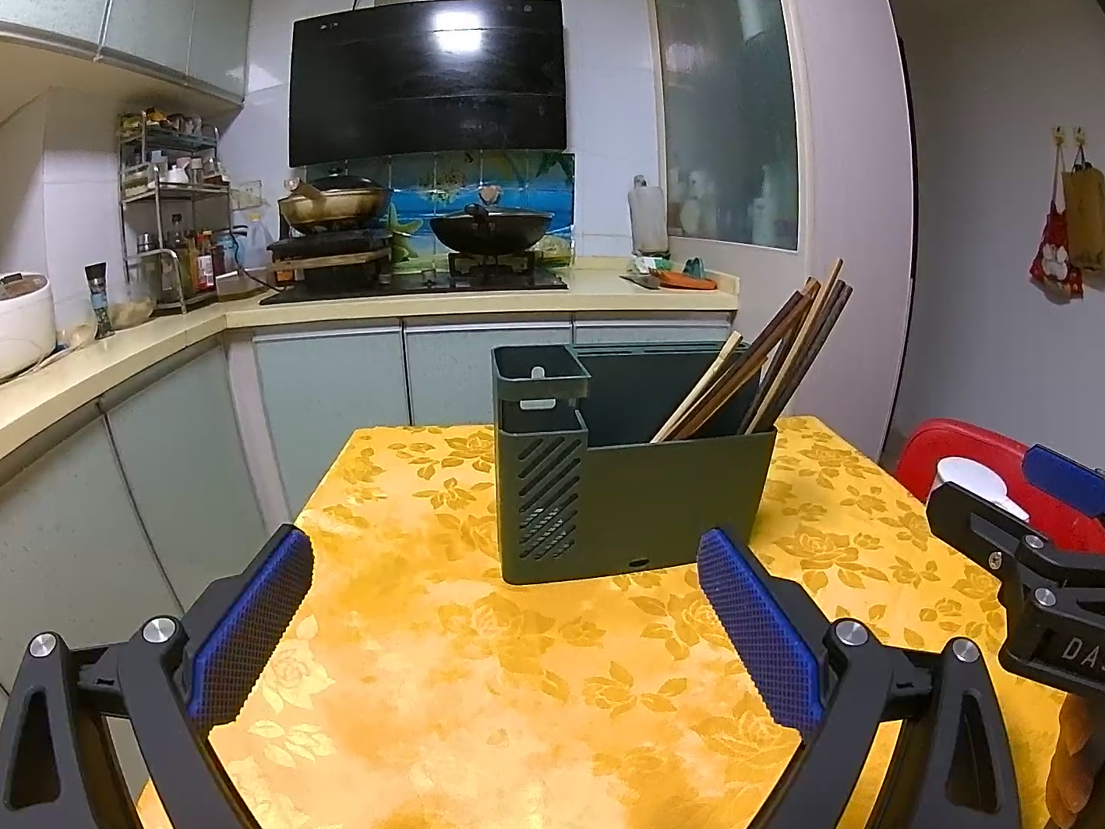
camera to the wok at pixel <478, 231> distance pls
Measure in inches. 42.8 inches
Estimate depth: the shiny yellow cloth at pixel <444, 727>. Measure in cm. 22.5 centimeters
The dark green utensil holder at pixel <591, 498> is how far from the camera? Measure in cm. 32.0 centimeters
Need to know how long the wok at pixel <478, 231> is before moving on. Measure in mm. 285 millimeters
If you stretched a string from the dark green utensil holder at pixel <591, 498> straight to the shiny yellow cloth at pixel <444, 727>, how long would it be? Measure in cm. 17.7 centimeters
